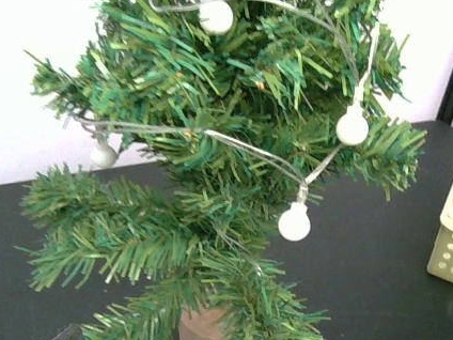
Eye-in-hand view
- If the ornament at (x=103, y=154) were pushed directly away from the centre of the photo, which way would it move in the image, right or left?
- Left
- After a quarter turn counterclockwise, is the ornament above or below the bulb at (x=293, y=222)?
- Below
